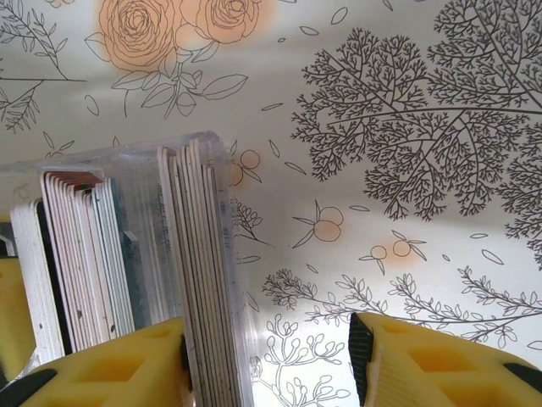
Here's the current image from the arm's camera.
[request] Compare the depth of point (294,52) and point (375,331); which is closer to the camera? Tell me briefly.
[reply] Weighing point (294,52) against point (375,331) for camera distance, the nearer is point (375,331).
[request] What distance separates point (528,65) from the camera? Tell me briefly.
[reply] Relative to the camera, point (528,65) sits at a depth of 11.5 cm.
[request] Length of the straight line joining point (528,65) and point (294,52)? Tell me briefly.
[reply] A string stretched from point (528,65) to point (294,52) would measure 8.3 cm.
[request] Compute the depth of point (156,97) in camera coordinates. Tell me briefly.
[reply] In this image, the depth of point (156,97) is roughly 14.6 cm.
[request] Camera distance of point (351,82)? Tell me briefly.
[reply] The z-distance from the camera to point (351,82) is 12.8 cm.
